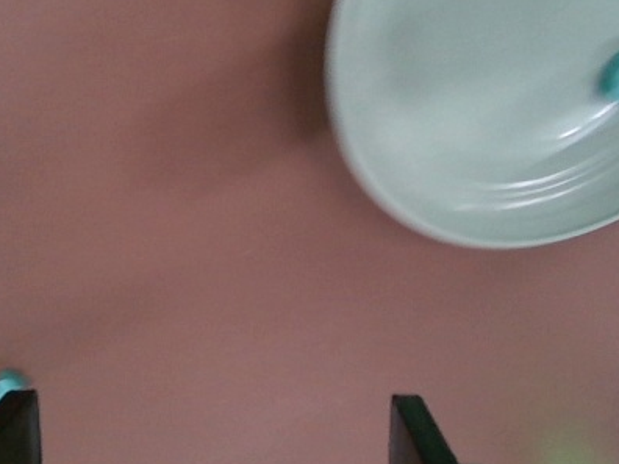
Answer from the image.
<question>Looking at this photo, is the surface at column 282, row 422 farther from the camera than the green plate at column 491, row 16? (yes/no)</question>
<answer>yes</answer>
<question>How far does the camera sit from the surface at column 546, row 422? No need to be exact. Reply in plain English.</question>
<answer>I'd say 43 cm.</answer>
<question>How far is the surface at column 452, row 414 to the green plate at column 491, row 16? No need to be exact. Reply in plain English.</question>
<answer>26 cm</answer>
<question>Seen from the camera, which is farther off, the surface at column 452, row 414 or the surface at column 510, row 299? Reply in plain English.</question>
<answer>My answer is the surface at column 452, row 414.</answer>
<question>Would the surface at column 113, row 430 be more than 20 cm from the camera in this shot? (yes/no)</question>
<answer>yes</answer>
